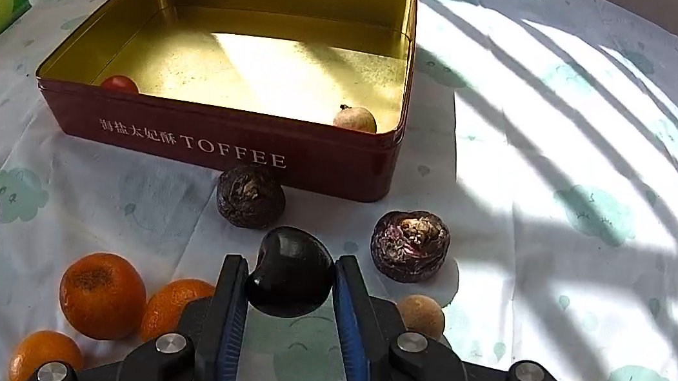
If you stuck a marker halfway between the orange at column 103, row 288 and the smooth dark round fruit at column 293, row 276, which side of the marker would the smooth dark round fruit at column 293, row 276 be on, right or left?
Right.
The orange at column 103, row 288 is not as close as the smooth dark round fruit at column 293, row 276 to which side edge of the photo, left or right?
Right.
A robot must accept the correct claim about distance to the camera. Which does it accept: the dark wrinkled fruit at column 408, row 242 is nearer or the smooth dark round fruit at column 293, row 276 is nearer?
The smooth dark round fruit is nearer.
